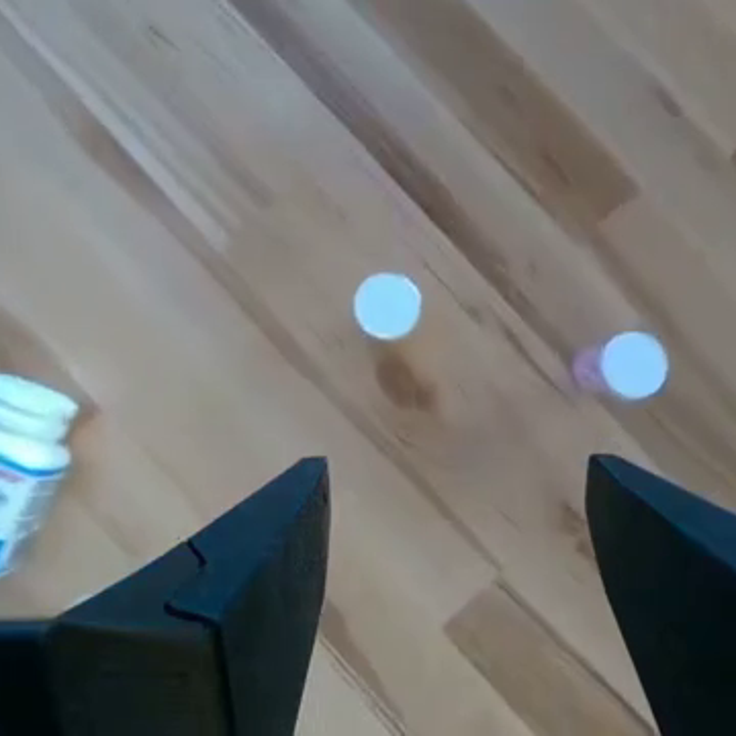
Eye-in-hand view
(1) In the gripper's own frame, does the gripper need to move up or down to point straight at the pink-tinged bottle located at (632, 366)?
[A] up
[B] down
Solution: B
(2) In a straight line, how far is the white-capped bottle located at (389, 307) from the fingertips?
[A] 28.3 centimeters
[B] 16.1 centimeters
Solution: B
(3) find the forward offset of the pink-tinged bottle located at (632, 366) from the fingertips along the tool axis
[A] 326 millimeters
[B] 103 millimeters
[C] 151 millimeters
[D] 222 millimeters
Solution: C
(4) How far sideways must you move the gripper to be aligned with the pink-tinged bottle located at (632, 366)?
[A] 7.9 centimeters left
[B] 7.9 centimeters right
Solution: B
